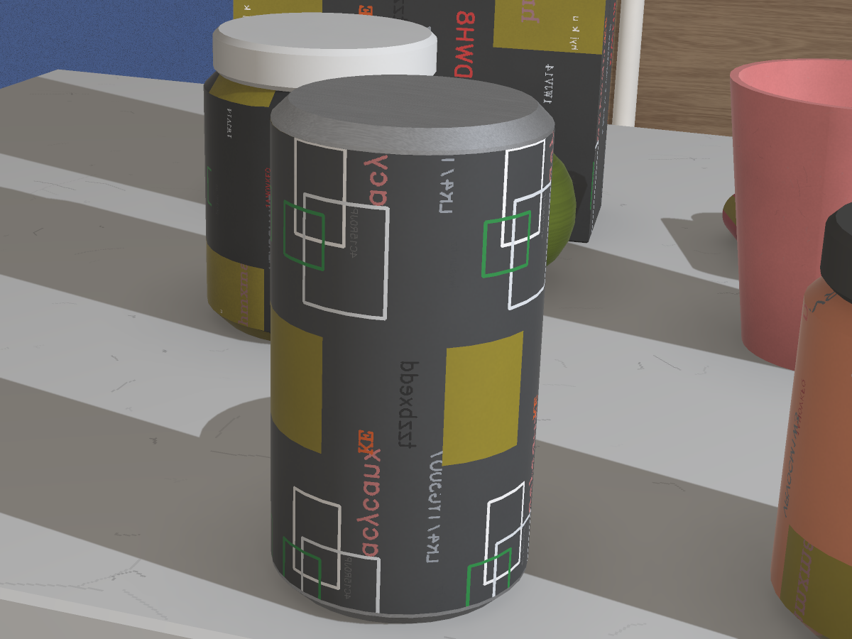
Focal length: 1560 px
<question>In this picture, how far from the camera is the spot at [256, 298]?
(A) 282 millimeters
(B) 541 millimeters</question>
<answer>(B)</answer>
<question>Who's closer to the camera, the spot at [155, 340] or the spot at [510, 63]?
(A) the spot at [510, 63]
(B) the spot at [155, 340]</question>
<answer>(B)</answer>
<question>How long would a straight line from the spot at [389, 524] to the can near [405, 340] be?
(A) 46 millimeters
(B) 21 millimeters</question>
<answer>(A)</answer>
<question>What is the distance between the camera and the can near [405, 340]?
(A) 111 millimeters
(B) 162 millimeters
(C) 237 millimeters
(D) 347 millimeters</question>
<answer>(D)</answer>
